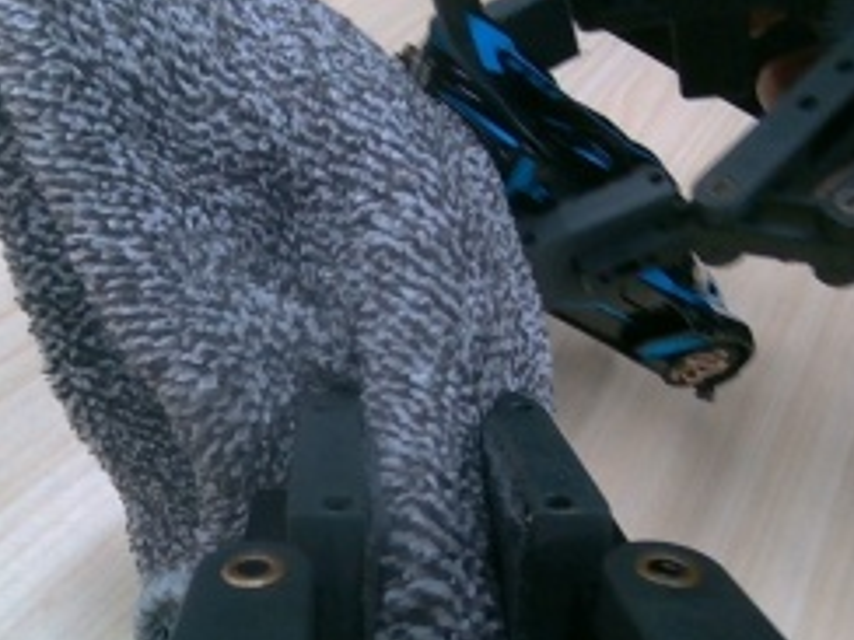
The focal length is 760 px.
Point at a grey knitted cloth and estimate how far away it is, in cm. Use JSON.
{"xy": [250, 208], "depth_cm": 11.1}
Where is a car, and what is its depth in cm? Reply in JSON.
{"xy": [554, 138], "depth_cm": 17.1}
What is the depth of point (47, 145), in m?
0.102
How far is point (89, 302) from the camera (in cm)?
11.7
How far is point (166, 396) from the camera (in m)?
0.105
